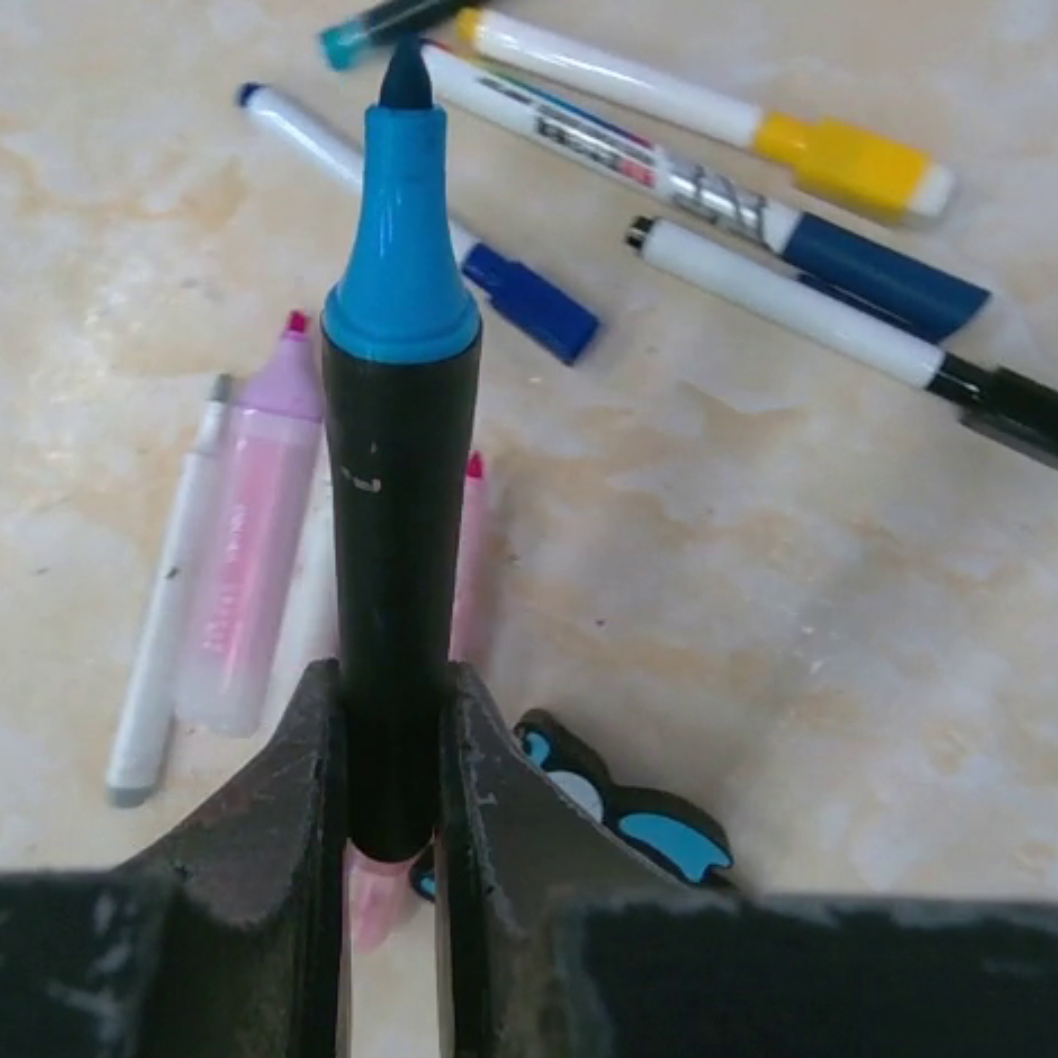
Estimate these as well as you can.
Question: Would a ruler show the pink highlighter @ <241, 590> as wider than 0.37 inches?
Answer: yes

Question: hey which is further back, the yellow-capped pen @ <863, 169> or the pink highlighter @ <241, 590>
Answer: pink highlighter

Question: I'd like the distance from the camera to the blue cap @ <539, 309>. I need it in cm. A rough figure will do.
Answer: 22

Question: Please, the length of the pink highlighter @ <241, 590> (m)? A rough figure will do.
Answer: 0.10

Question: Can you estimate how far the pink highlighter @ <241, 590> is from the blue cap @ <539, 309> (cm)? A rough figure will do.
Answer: 10

